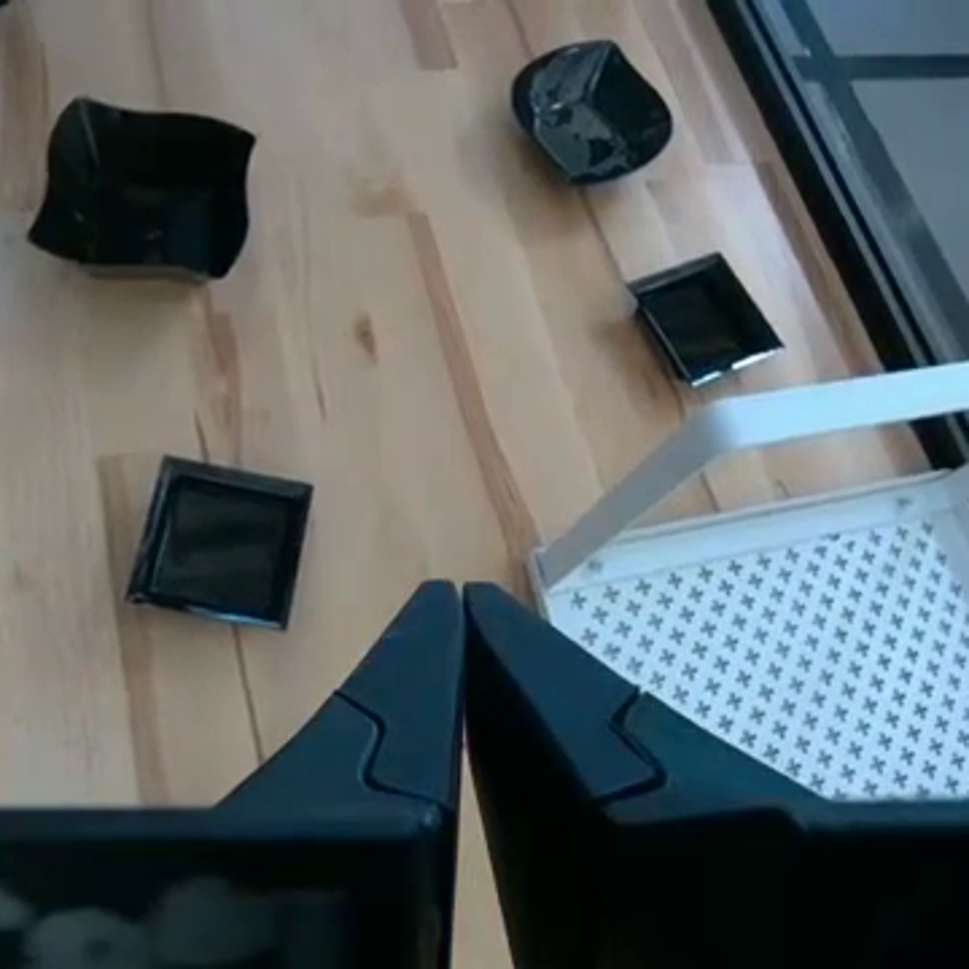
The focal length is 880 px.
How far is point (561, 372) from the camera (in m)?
0.425
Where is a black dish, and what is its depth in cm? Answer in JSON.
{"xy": [590, 109], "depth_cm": 47.3}
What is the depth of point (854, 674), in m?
0.389
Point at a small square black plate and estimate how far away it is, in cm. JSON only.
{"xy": [224, 526], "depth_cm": 35.5}
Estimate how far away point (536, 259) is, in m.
0.448
